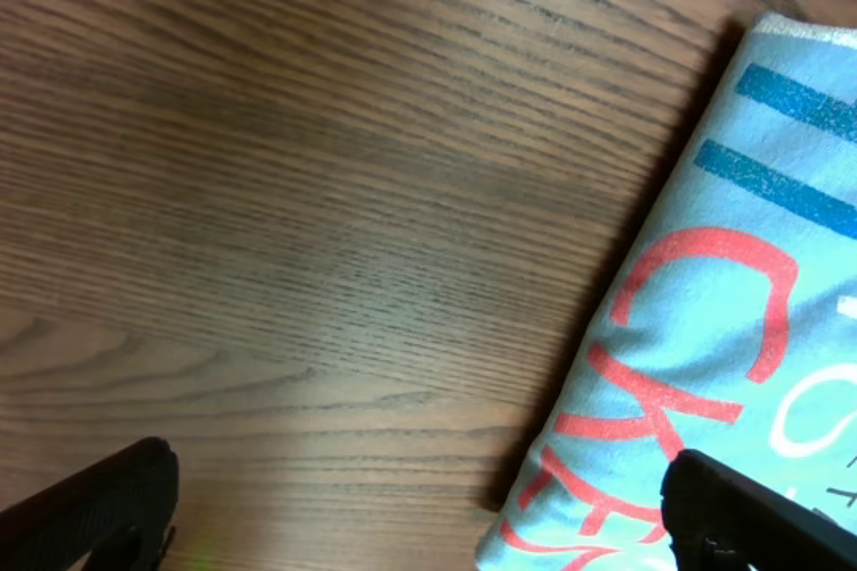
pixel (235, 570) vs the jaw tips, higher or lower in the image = lower
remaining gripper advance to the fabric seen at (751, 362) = 72 mm
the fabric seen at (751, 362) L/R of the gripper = right
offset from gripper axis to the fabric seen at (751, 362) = 110 mm right; 26 mm down
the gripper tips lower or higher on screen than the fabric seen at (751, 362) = lower
